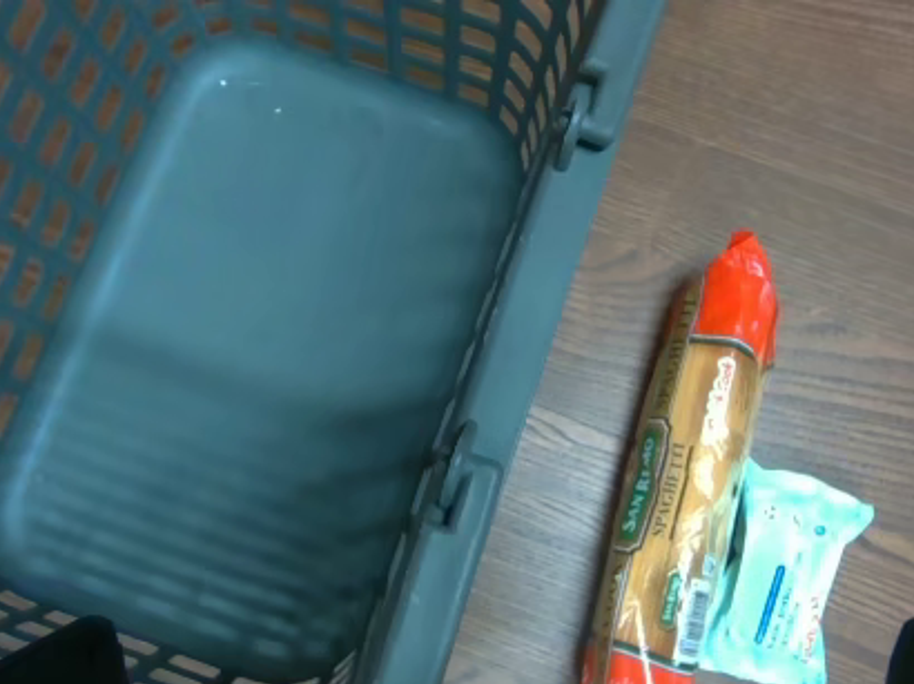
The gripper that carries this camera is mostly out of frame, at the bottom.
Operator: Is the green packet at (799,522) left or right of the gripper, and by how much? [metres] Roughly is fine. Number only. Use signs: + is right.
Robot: +0.18
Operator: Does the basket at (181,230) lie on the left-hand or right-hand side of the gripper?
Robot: left
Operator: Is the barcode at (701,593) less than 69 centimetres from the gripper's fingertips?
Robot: Yes
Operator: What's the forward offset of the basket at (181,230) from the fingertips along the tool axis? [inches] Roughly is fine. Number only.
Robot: 15
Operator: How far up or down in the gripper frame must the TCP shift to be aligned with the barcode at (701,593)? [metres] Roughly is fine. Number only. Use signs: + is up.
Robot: -0.19
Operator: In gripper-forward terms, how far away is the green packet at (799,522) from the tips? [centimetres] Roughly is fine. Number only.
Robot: 28
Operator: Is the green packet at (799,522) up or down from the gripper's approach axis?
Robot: down
